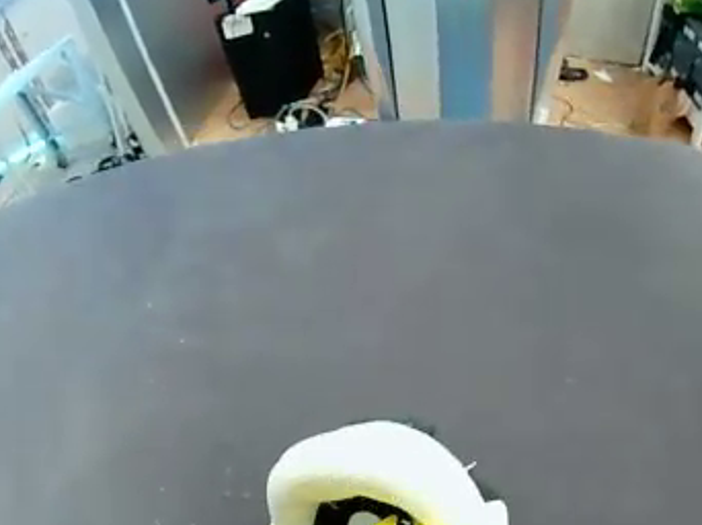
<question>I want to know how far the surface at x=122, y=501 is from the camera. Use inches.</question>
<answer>8.0 inches.</answer>
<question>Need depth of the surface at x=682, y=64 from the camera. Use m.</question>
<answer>1.461 metres.</answer>
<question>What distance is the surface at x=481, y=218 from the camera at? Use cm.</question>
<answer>28.3 centimetres.</answer>
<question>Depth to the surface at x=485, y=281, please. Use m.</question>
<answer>0.249 metres.</answer>
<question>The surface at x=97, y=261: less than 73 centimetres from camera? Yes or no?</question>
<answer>Yes.</answer>
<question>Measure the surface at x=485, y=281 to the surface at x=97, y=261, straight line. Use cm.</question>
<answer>32.5 centimetres.</answer>
